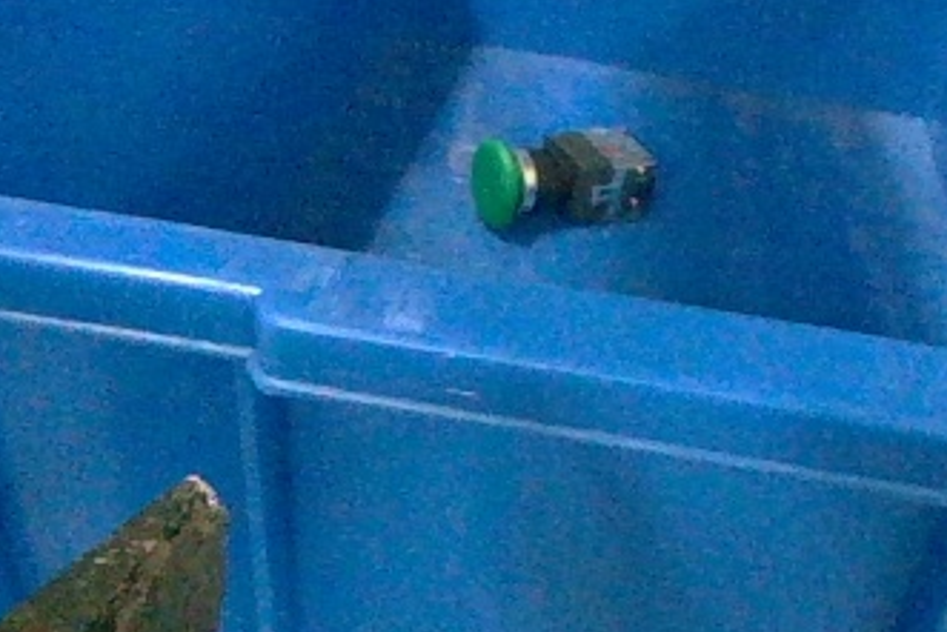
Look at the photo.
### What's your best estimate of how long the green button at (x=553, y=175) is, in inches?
3.2 inches

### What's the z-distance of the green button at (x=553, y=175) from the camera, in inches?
20.1 inches

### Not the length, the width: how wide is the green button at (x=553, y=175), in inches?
1.7 inches

